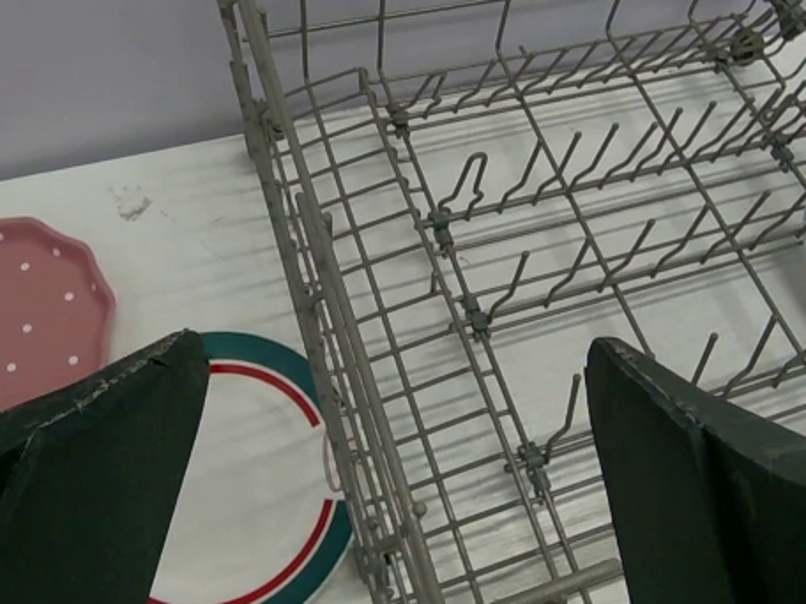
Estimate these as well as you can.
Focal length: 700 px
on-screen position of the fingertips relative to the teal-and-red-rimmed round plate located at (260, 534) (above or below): Above.
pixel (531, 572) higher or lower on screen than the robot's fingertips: Lower.
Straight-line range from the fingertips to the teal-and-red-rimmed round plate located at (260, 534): 0.330 meters.
